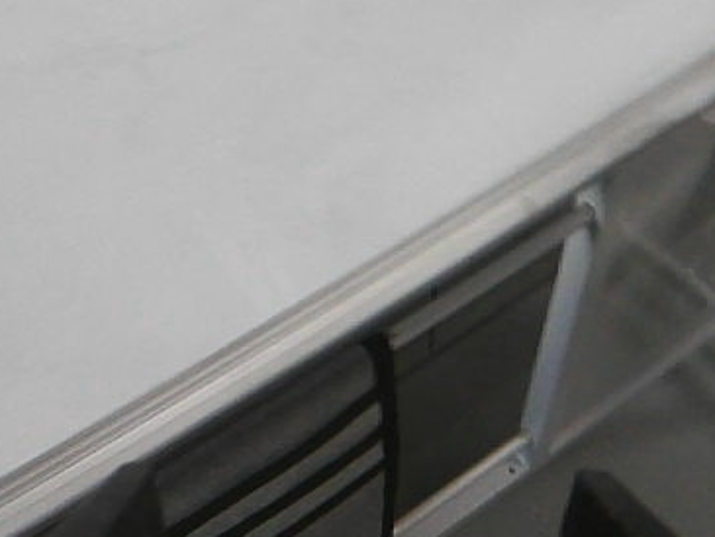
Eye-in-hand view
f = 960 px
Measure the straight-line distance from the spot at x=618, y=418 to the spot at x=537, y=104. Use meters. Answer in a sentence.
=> The real-world distance between the spot at x=618, y=418 and the spot at x=537, y=104 is approximately 0.951 meters.
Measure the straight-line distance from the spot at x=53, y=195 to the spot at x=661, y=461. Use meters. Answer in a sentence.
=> The real-world distance between the spot at x=53, y=195 and the spot at x=661, y=461 is approximately 1.063 meters.
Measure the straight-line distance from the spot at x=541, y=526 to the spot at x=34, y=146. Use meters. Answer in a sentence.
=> The real-world distance between the spot at x=541, y=526 and the spot at x=34, y=146 is approximately 0.992 meters.
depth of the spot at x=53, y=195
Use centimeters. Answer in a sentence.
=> The depth of the spot at x=53, y=195 is 27.7 centimeters.
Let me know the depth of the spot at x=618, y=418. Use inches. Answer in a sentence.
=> The distance between the lens and the spot at x=618, y=418 is 48.6 inches.
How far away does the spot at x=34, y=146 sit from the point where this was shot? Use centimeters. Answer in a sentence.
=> The spot at x=34, y=146 is at a depth of 27.1 centimeters.
